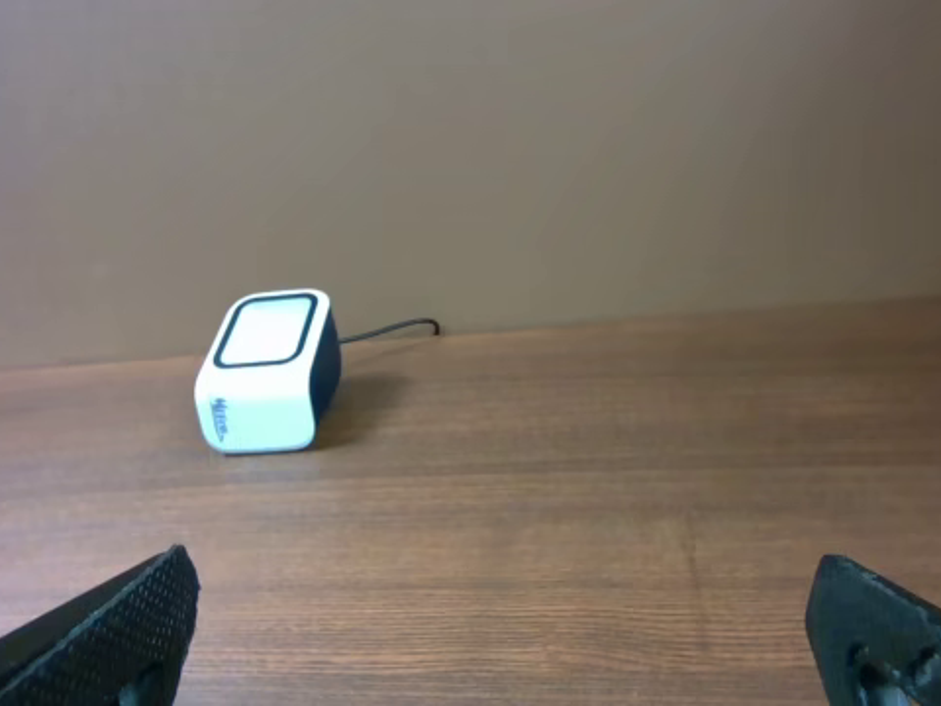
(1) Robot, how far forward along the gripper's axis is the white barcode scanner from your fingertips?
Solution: 0.344 m.
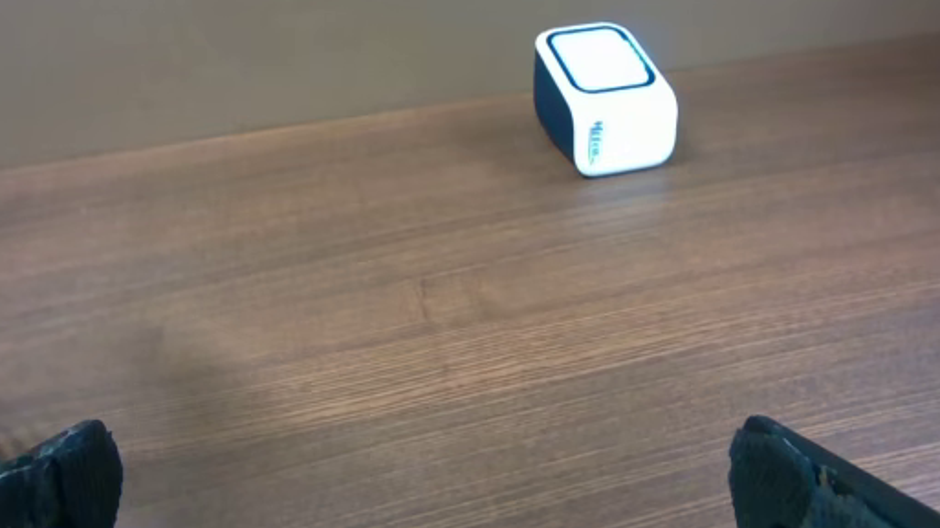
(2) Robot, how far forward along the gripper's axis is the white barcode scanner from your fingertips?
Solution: 0.391 m.
